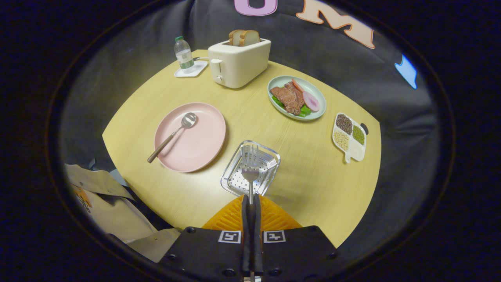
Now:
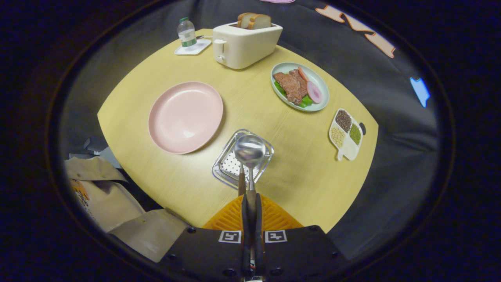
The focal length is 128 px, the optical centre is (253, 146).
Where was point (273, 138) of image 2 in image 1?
[278, 150]
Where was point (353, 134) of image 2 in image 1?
[356, 135]
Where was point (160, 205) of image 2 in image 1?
[170, 224]
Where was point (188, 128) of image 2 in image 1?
[194, 147]
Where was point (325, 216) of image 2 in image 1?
[343, 221]
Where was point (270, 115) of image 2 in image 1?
[272, 128]
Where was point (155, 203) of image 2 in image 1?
[165, 223]
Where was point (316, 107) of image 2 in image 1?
[315, 115]
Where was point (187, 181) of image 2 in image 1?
[196, 199]
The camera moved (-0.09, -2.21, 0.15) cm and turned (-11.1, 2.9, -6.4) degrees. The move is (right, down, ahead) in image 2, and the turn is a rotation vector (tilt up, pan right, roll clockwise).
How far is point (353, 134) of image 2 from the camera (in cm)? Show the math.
Match in image 1: (356, 135)
Lens distortion: too large to triangulate
Depth ≈ 34.5 cm
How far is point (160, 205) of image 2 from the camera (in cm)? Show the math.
Match in image 1: (170, 224)
Lens distortion: too large to triangulate
Depth ≈ 27.5 cm
